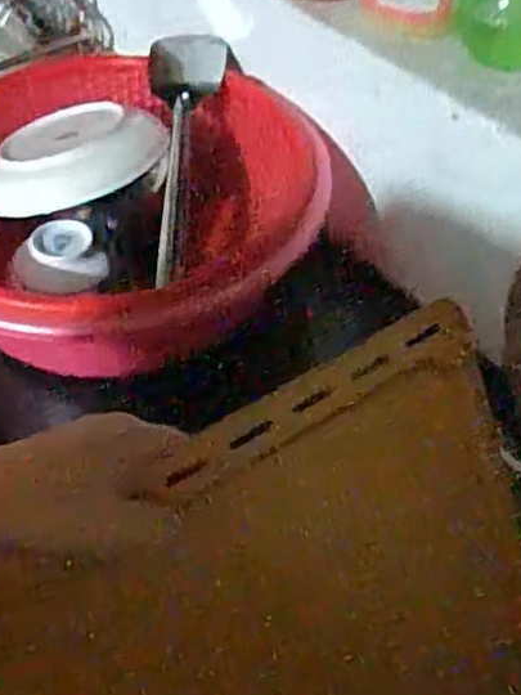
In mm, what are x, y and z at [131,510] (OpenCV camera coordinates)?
(-86, 108, 532)

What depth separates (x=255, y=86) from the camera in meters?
0.761

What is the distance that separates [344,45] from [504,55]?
0.456 ft

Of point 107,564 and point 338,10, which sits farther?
point 338,10

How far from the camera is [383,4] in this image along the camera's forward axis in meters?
0.651

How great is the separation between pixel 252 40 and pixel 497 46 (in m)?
0.266

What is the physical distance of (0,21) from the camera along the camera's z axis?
940mm

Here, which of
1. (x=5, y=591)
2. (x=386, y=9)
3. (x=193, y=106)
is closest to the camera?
(x=5, y=591)

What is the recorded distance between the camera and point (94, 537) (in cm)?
53.3

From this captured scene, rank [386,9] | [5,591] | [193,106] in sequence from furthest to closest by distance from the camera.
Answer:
[193,106] → [386,9] → [5,591]

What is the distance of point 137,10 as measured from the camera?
3.039ft

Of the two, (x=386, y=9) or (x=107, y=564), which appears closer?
(x=107, y=564)

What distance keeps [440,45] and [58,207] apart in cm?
33.8

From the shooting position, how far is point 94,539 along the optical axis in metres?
0.531

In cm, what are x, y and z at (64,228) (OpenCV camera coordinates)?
(-16.9, -10.3, 68.2)

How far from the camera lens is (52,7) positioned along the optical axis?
0.981m

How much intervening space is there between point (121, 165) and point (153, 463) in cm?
28.4

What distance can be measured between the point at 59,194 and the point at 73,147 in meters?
0.047

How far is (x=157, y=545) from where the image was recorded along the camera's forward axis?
1.720 feet

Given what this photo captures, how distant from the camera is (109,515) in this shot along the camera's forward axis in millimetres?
537

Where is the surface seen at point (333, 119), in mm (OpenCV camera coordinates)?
(67, -211, 746)

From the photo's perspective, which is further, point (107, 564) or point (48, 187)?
point (48, 187)

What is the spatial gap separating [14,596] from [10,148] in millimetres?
419
